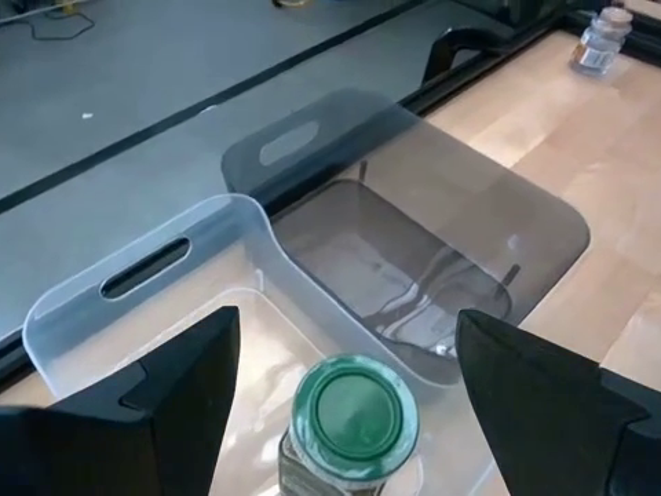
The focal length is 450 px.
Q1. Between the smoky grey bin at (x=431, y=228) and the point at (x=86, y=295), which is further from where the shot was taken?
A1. That's the smoky grey bin at (x=431, y=228).

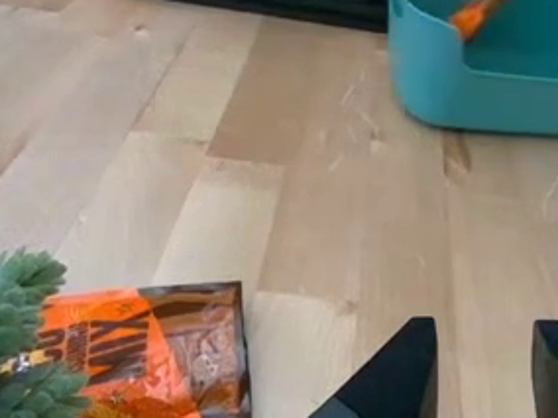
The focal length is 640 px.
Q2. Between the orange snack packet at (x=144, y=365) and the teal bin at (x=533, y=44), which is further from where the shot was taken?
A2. That's the teal bin.

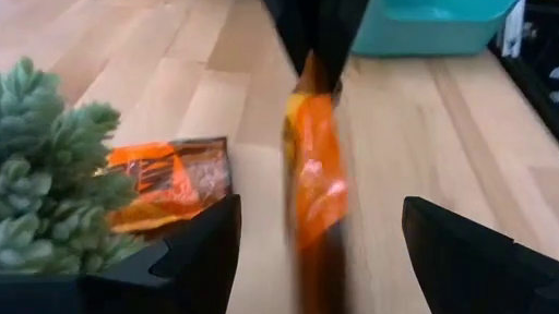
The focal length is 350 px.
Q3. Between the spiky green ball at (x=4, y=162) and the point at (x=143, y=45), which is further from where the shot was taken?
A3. That's the point at (x=143, y=45).

